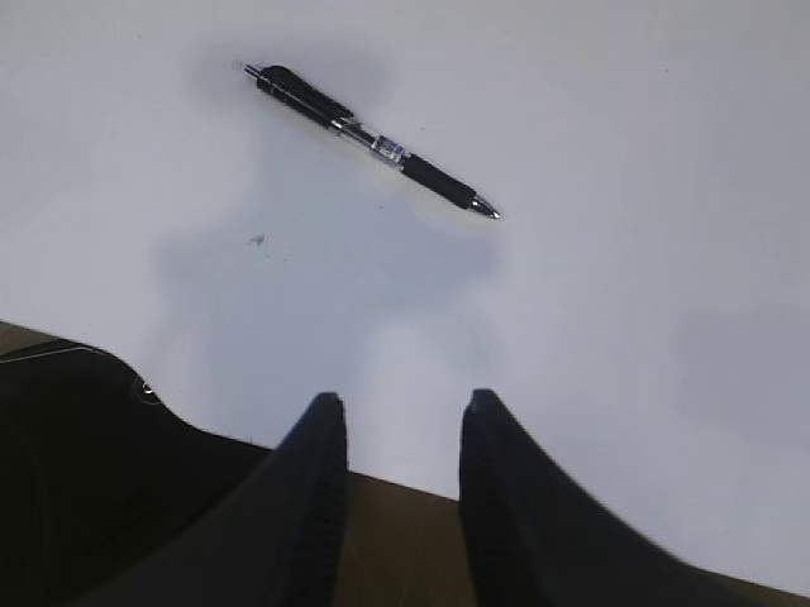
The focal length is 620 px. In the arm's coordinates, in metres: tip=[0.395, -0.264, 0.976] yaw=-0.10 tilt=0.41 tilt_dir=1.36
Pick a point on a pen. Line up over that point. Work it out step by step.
Pen: at (276, 81)
Spot straight below the gripper: (374, 322)
Gap right in the picture ≈ -0.047 m
Gap up in the picture ≈ 0.120 m
Picture right, in the arm's axes = (cos(yaw), sin(yaw)) = (cos(-0.10), sin(-0.10)) = (0.995, -0.100)
Picture up, in the arm's axes = (-sin(yaw), cos(yaw)) = (0.100, 0.995)
Move = gap right · picture right + gap up · picture up = -0.047 · (0.995, -0.100) + 0.120 · (0.100, 0.995) = (-0.035, 0.124) m
New position = tip + move = (0.395, -0.264) + (-0.035, 0.124) = (0.360, -0.140) m
Length of the move = √((-0.035)² + 0.124²) = 0.129 m
Lined up already (within 0.02 m)? 0.129 ≥ 0.02, so no
